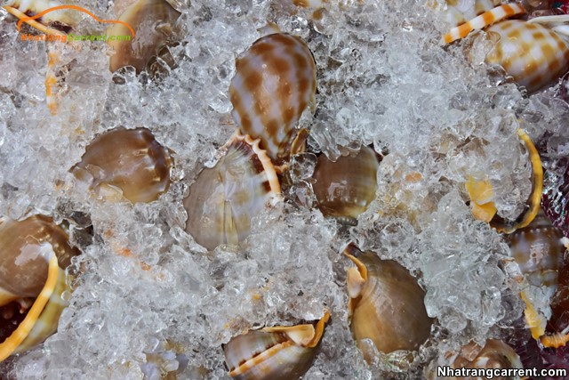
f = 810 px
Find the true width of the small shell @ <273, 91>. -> 4.4 cm
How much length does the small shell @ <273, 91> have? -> 6.5 cm
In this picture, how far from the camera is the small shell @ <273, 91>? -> 42.1 cm
